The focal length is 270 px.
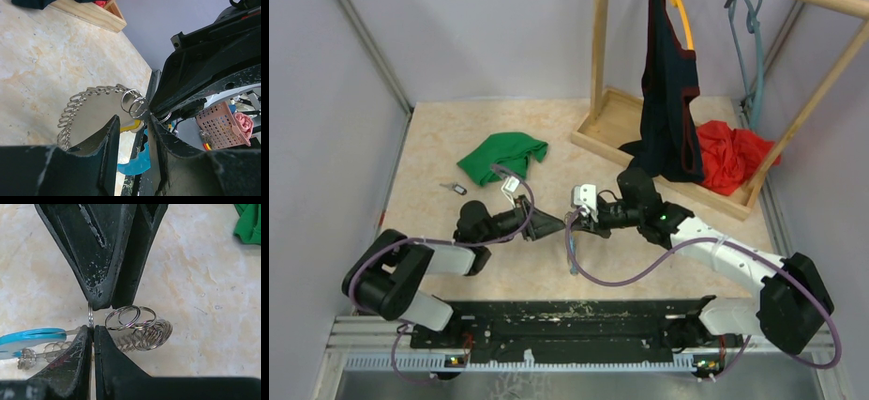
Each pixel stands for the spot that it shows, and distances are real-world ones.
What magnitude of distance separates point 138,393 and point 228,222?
16.38 inches

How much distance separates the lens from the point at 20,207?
0.331 meters

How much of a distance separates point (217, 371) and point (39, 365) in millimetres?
210

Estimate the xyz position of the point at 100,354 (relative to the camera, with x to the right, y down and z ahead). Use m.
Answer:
(-0.012, 0.020, 0.101)

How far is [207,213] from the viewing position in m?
0.398

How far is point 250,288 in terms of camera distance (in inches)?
14.93

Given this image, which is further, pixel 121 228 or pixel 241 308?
pixel 241 308

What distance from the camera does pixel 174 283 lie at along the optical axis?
1.158 feet

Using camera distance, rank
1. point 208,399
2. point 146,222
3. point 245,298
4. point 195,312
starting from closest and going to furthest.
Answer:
1. point 208,399
2. point 146,222
3. point 195,312
4. point 245,298

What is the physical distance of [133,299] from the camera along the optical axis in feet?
0.580

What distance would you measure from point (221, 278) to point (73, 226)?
0.882 feet

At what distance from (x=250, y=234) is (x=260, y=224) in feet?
0.058

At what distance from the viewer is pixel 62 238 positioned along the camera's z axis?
0.499 feet

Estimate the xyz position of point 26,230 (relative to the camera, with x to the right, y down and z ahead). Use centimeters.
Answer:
(-13.2, -9.2, 32.4)

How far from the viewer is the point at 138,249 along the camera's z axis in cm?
17.2

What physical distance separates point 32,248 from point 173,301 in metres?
0.189

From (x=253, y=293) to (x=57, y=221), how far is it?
12.11 inches

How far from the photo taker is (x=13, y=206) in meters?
0.329

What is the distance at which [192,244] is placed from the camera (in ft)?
1.236

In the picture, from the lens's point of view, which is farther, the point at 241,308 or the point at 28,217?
the point at 241,308

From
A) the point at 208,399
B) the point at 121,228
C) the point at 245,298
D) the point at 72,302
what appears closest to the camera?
the point at 208,399

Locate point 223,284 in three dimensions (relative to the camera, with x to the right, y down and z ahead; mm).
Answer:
(124, -24, 370)

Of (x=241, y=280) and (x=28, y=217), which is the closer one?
(x=28, y=217)
